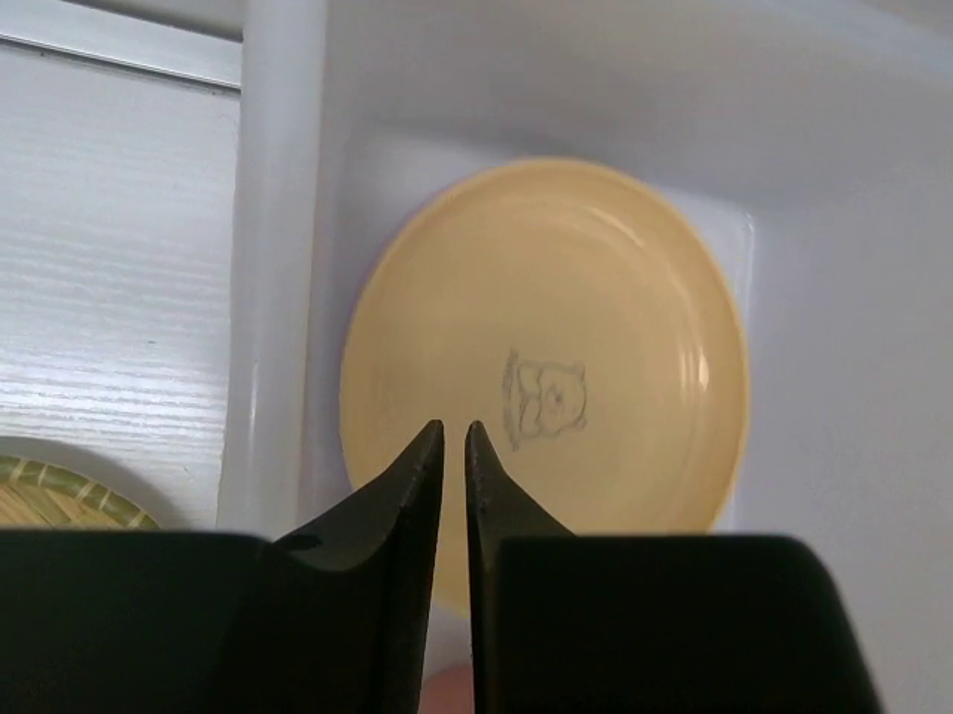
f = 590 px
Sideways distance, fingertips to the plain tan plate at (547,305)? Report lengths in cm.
It's 3.8 cm to the right.

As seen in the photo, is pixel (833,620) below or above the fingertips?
Pixel (833,620) appears below the fingertips in the photo.

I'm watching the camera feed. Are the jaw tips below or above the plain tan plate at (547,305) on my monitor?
The jaw tips appear below the plain tan plate at (547,305) in the image.

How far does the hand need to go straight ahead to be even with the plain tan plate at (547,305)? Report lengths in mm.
Something like 110 mm.

